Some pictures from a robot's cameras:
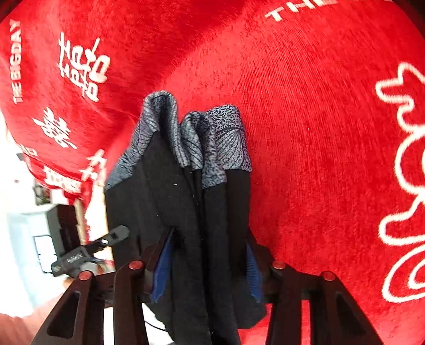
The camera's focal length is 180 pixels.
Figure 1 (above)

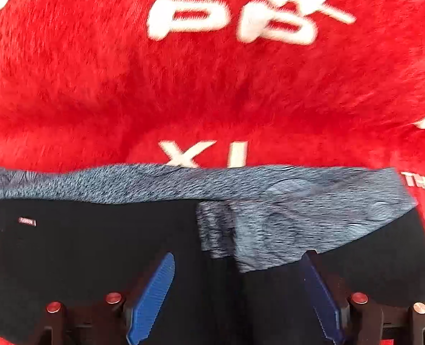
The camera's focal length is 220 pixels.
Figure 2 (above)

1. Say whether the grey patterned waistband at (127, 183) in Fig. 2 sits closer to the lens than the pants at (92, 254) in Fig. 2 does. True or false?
False.
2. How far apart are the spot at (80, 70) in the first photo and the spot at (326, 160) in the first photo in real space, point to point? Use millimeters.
Straight line: 422 millimeters.
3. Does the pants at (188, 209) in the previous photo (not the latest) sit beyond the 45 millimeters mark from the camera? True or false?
True.
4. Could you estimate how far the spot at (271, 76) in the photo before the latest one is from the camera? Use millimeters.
136 millimeters.
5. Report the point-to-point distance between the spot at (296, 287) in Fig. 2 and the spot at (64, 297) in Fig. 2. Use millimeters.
Just about 192 millimeters.
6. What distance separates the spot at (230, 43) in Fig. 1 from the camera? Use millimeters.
Its depth is about 171 millimeters.
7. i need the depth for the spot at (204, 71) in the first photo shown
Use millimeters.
About 203 millimeters.
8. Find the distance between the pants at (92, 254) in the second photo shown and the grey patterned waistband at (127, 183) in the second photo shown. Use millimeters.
About 70 millimeters, straight-line.
